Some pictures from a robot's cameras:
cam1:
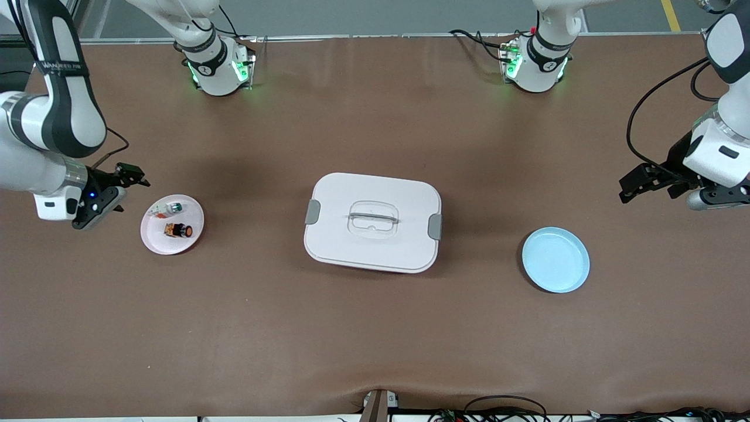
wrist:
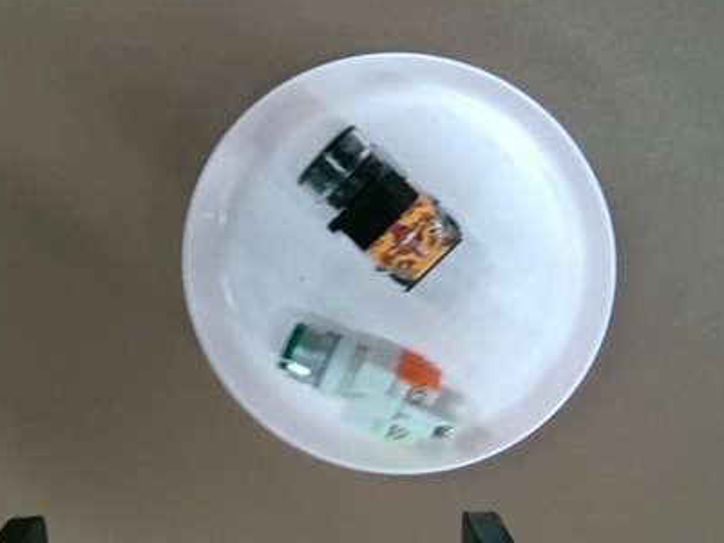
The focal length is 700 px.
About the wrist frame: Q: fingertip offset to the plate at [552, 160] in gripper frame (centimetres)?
right 11.5 cm, up 9.0 cm, forward 13.3 cm

